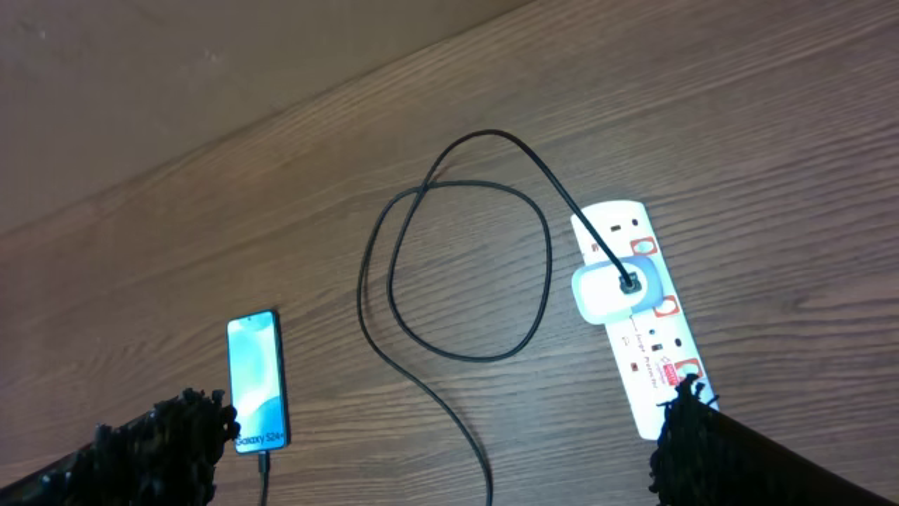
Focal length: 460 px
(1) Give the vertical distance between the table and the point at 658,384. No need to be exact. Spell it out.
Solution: One inch.
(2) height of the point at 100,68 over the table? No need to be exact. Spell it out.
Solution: Seven inches.
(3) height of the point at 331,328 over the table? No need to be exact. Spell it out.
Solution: Zero inches.
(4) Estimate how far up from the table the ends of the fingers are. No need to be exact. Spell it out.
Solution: Fourteen inches.
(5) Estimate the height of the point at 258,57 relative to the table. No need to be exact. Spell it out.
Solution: Four inches.
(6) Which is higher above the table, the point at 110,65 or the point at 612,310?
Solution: The point at 110,65.
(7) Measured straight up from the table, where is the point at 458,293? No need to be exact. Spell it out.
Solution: Zero inches.
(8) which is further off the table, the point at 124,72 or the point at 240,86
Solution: The point at 124,72.
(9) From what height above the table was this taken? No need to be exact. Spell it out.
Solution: Eighteen inches.
